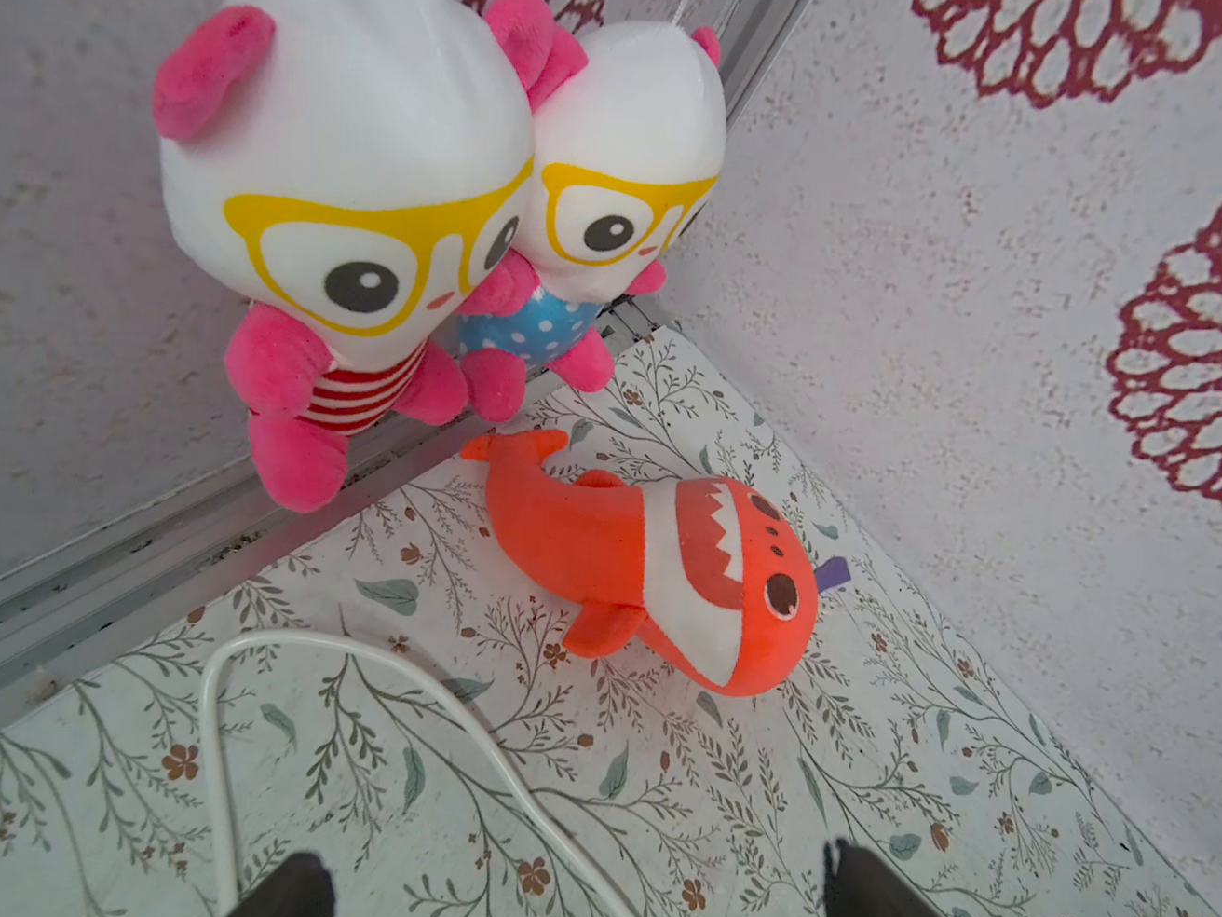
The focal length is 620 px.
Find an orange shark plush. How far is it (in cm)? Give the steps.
Location: (684, 569)
Edges: (491, 522), (817, 612)
Apparent size = sqrt((817 - 491)^2 + (612 - 522)^2) = 338 px
Real size: about 18.0 cm
Distance = focal length * real size / apparent size = 620 * 18.0 / 338 = 33.0 cm
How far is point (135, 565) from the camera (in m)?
0.310
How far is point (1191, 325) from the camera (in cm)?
36.3
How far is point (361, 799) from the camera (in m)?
0.276
